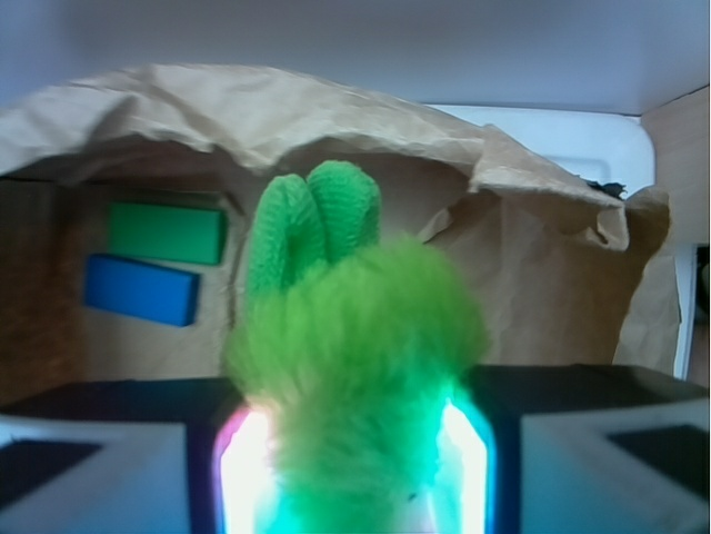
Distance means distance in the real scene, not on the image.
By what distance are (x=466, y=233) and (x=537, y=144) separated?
0.065 m

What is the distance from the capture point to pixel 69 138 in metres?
0.080

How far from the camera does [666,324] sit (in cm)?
8.3

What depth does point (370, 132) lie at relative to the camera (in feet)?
0.279

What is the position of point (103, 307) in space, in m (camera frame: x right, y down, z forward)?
(-0.134, 0.020, 0.203)

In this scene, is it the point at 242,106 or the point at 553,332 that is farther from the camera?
the point at 553,332

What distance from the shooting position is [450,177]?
19.9 centimetres

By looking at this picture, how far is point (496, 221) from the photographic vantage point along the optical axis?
0.643 feet

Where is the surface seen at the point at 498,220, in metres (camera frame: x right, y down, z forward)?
(0.086, -0.028, 0.196)

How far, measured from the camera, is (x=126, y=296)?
203mm

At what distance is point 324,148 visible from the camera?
0.091 metres

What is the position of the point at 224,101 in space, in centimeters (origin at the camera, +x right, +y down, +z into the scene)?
(-2.8, -4.2, 8.9)

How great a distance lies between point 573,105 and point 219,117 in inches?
7.59

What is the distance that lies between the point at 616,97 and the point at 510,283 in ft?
0.364

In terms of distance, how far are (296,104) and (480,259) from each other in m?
0.146

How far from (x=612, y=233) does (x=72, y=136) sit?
126 mm

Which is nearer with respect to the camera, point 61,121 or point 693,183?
point 61,121

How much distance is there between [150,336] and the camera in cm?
21.1

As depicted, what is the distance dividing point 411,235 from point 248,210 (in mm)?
94

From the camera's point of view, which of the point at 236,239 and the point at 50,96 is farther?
the point at 236,239

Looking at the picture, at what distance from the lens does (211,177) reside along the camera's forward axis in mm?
209
